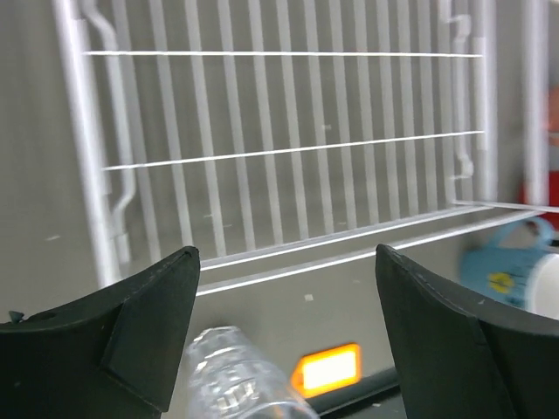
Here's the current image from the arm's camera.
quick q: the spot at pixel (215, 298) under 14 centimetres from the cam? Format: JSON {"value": false}
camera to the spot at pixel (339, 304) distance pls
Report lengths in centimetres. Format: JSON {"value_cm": 39.1}
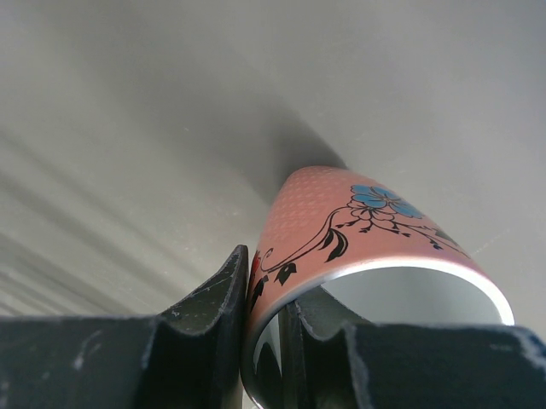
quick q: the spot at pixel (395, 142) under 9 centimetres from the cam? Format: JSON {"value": false}
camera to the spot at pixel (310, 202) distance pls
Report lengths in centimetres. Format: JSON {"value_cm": 12.8}
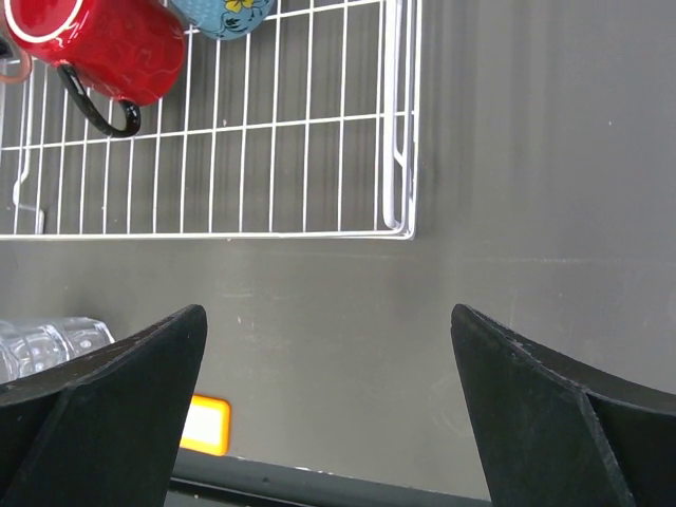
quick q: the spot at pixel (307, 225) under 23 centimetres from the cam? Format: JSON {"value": false}
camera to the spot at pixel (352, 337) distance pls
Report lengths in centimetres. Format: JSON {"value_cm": 33.9}
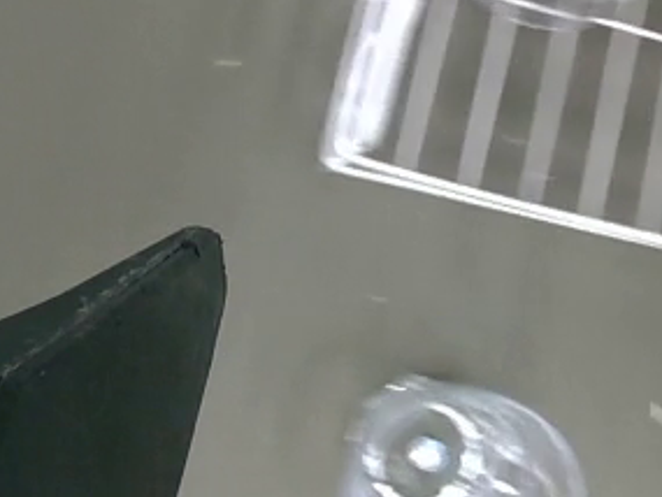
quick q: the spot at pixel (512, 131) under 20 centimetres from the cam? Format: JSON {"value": false}
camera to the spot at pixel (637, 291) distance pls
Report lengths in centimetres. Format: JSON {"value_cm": 41.1}
